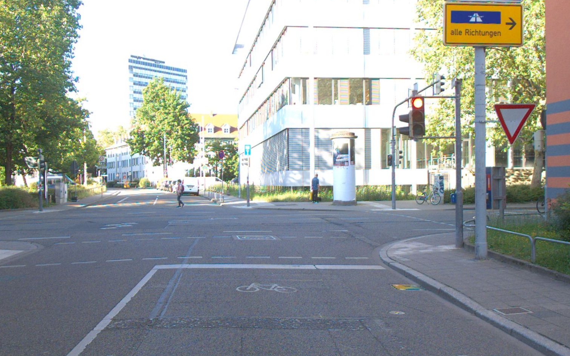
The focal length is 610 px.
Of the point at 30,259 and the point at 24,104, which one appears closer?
the point at 30,259

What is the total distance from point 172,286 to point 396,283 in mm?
3537

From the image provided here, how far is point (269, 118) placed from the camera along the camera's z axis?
194ft

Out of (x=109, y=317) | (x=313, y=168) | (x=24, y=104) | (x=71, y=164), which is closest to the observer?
(x=109, y=317)

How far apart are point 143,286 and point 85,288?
90 cm

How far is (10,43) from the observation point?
3874 cm

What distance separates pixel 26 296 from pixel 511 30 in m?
9.30

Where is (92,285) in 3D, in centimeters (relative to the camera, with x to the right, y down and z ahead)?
(-299, 159, 941)

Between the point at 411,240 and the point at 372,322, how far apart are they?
9.24m

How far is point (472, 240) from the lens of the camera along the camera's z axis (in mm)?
13415

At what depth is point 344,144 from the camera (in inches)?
1430

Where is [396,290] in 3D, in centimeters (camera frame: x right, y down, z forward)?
(165, 158, 907)

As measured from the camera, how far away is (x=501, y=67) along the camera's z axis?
117 feet

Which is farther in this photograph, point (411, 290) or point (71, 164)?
point (71, 164)

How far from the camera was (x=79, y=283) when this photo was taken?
378 inches

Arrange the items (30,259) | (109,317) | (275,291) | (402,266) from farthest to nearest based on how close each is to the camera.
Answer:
(30,259), (402,266), (275,291), (109,317)

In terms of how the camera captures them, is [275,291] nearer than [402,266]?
Yes

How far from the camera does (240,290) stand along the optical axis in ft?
28.7

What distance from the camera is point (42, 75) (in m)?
35.3

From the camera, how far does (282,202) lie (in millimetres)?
39327

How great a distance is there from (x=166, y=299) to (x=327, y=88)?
150 ft

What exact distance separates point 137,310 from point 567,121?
13.5m

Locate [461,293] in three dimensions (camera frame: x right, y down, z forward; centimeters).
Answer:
(245, 152, 854)
